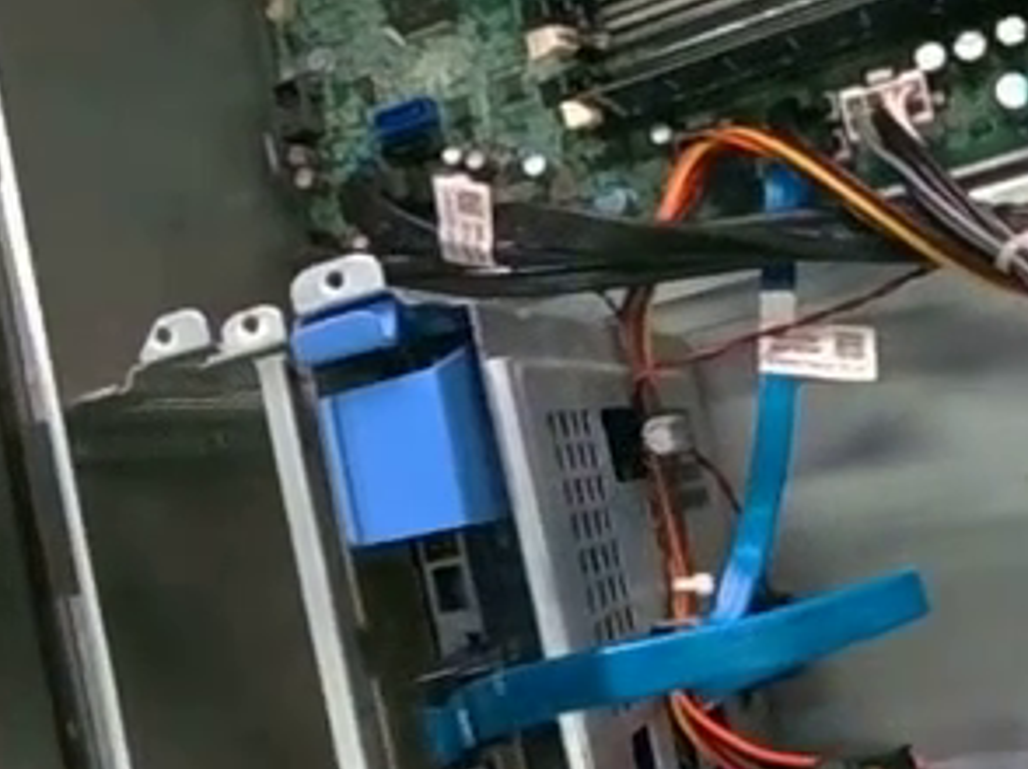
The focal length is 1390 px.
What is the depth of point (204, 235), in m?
0.34
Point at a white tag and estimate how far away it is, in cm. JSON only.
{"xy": [812, 347], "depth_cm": 29.7}
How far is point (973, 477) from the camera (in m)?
0.34
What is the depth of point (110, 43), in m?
0.31
